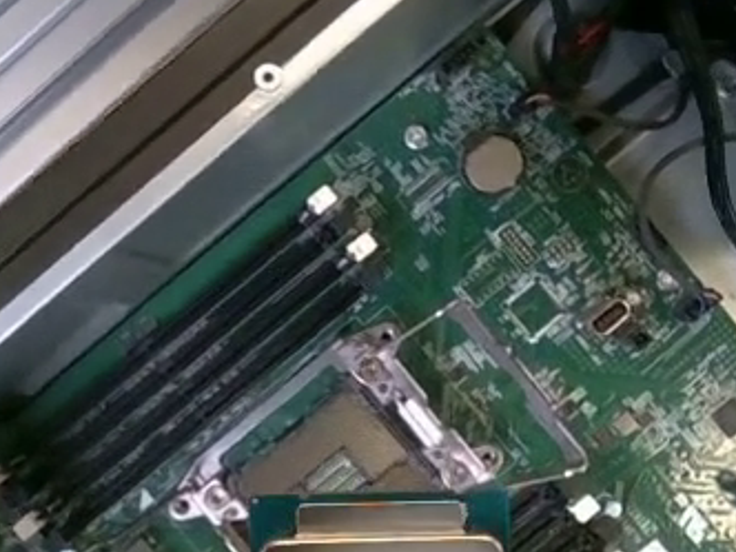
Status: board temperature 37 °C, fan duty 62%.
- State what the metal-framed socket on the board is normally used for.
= Holding a computer's processor.
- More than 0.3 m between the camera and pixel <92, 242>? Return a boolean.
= False
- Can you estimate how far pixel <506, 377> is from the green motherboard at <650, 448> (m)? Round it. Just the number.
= 0.06
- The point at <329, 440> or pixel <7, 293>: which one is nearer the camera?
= pixel <7, 293>
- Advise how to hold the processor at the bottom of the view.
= By its edges, without touching the contacts.
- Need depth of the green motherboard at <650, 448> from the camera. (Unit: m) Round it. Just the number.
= 0.31
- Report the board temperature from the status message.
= The board temperature is 37 °C.
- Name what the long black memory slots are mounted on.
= The green circuit board.
